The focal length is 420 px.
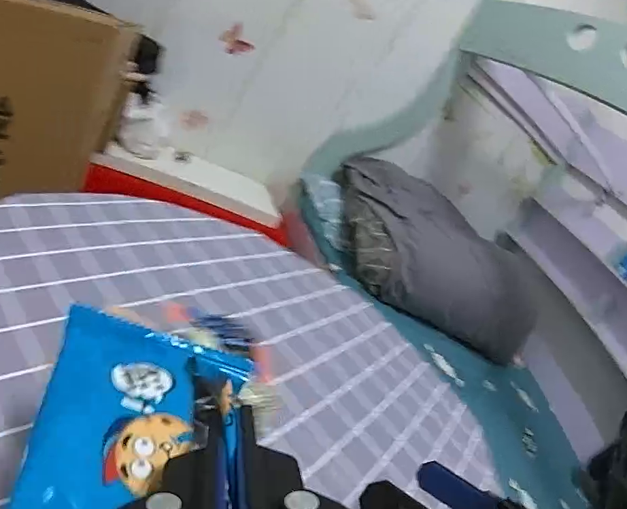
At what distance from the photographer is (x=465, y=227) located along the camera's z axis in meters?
1.674

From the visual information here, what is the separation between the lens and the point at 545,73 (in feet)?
3.742

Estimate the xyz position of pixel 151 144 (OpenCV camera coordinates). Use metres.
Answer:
(-0.530, -0.388, 1.314)

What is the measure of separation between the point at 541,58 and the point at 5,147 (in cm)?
158.8

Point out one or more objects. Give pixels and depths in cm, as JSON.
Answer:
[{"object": "blue cookie bag", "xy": [93, 432], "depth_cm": 8.8}]

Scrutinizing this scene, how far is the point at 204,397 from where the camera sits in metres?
0.113

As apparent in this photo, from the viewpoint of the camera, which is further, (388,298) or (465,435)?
(388,298)

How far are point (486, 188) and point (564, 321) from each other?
29.23 inches

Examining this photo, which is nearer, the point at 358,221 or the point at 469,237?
the point at 358,221

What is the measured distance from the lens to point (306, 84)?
1.556 meters

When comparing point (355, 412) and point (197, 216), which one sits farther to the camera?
point (197, 216)

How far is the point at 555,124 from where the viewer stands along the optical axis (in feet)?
5.950

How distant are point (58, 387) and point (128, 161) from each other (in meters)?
1.323

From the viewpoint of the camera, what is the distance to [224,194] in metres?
1.398

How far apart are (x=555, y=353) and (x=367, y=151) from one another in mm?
1250

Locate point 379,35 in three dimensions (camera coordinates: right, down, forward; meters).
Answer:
(0.299, -0.874, 1.504)

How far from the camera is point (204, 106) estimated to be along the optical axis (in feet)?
4.931

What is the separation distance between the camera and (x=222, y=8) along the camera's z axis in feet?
4.330
